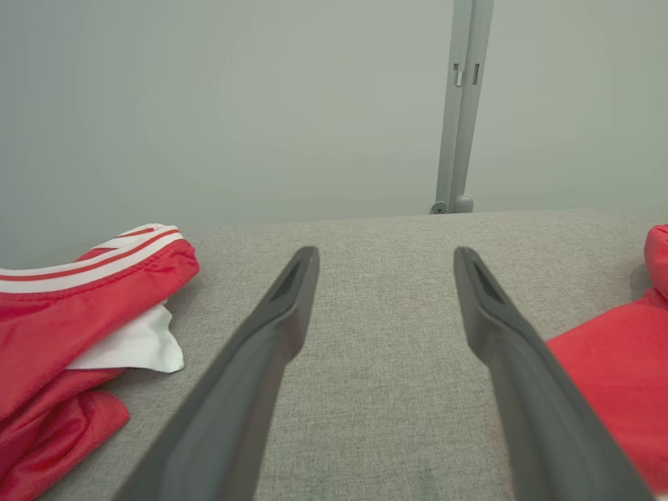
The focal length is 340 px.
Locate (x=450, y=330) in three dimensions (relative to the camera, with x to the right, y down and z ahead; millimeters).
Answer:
(80, 55, 225)

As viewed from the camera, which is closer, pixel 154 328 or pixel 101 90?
pixel 154 328

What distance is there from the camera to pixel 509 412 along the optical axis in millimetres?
66

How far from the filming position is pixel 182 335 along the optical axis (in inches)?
9.69

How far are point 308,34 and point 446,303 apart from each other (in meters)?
0.495

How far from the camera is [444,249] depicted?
0.312 metres

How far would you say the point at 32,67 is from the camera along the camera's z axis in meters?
0.557

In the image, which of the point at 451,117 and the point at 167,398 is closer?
the point at 167,398

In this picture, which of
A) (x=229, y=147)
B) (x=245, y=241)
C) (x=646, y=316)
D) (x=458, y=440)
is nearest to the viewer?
(x=458, y=440)

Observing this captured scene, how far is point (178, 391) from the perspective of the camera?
20.9cm

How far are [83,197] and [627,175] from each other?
112.1cm

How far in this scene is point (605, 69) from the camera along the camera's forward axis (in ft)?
1.829

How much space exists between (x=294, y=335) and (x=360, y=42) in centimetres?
58.1

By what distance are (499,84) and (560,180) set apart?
26.2 centimetres

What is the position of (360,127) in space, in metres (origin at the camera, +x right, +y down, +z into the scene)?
(0.049, -0.225, 0.612)

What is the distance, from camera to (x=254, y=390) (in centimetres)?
6.8

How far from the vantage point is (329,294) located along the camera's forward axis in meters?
0.267

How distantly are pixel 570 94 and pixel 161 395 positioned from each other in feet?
2.520

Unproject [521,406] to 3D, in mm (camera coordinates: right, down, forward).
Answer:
(35, 29, 60)

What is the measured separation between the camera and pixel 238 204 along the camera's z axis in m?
0.691

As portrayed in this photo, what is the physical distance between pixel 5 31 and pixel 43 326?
598 mm

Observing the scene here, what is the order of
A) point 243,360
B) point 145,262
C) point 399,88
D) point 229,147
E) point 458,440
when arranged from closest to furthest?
point 243,360, point 458,440, point 145,262, point 399,88, point 229,147

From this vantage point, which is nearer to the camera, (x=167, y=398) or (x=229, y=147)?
(x=167, y=398)
